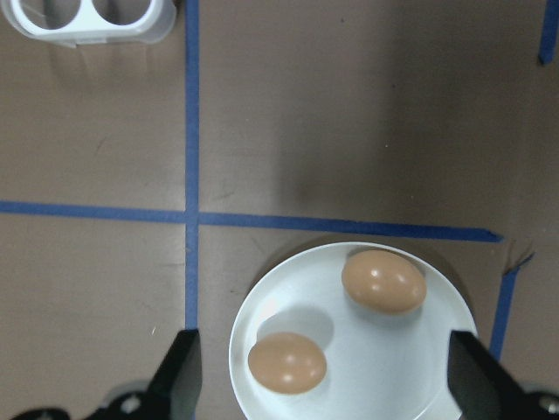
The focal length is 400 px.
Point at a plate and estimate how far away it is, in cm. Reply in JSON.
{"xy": [376, 372], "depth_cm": 31.0}
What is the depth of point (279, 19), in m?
0.27
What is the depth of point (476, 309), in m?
0.30
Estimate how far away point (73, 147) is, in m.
0.30
